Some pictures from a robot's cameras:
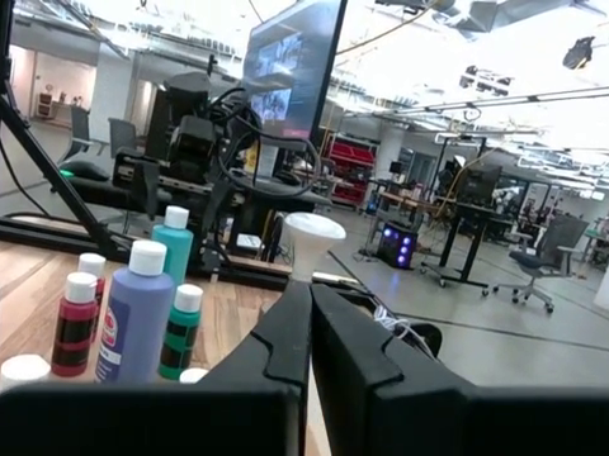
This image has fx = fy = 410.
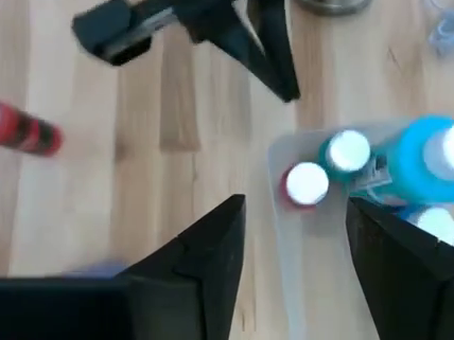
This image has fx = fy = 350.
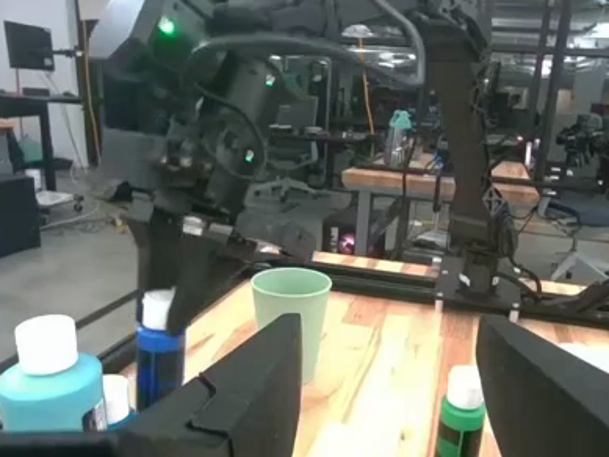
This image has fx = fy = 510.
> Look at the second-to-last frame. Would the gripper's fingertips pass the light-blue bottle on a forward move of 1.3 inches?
Nope
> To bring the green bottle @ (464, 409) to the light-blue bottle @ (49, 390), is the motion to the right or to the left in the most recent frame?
Left
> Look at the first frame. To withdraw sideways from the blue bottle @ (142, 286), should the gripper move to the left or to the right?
Right
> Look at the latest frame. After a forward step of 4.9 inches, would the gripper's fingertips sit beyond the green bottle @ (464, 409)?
Nope
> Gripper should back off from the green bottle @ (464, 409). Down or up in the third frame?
Up
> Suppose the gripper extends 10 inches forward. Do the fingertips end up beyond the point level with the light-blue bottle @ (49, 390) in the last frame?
Yep
